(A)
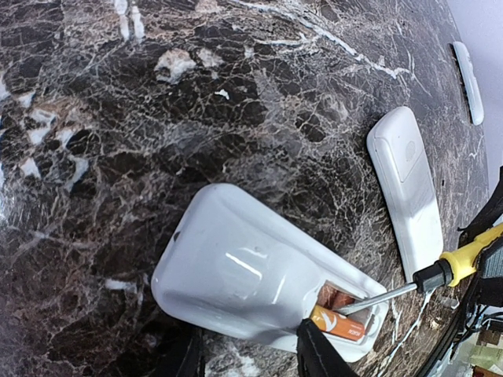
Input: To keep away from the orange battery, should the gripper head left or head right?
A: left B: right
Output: A
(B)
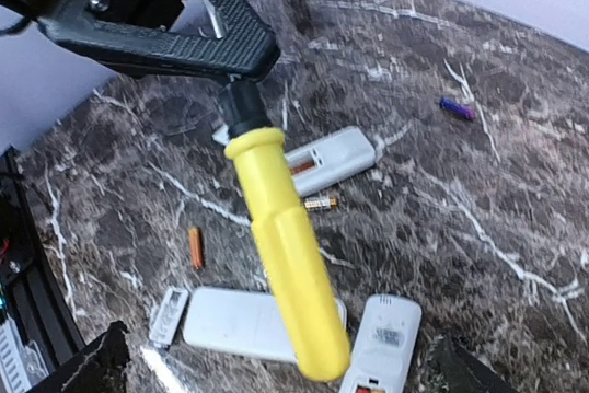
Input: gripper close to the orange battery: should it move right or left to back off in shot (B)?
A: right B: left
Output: A
